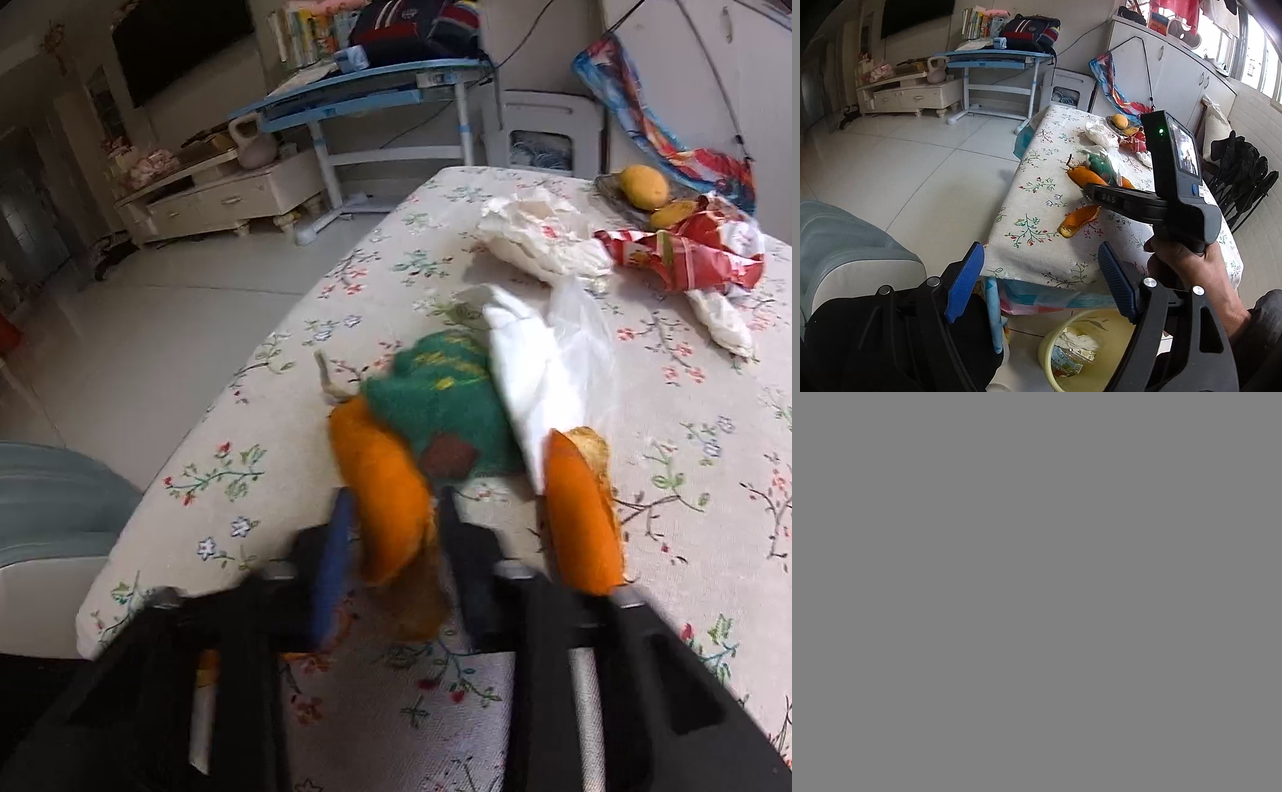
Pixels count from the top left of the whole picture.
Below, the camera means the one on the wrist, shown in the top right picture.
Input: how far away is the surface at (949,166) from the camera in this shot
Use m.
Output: Around 0.919 m.
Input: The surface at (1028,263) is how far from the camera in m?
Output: Looks like 0.187 m.
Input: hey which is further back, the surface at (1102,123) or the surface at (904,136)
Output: The surface at (904,136) is further.
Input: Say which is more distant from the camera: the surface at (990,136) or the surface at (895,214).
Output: The surface at (990,136) is farther.
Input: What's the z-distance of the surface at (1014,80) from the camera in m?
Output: 1.317 m, roughly.
